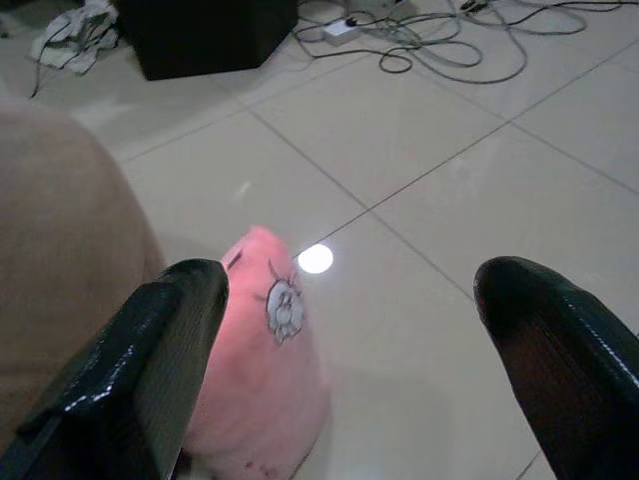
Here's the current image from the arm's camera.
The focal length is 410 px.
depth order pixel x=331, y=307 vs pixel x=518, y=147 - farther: Pixel x=518, y=147
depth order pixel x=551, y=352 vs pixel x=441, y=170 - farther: Pixel x=441, y=170
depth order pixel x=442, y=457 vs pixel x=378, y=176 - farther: Pixel x=378, y=176
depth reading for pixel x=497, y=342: 9.9cm
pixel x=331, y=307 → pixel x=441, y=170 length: 49.1cm
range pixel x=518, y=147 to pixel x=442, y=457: 83.2cm
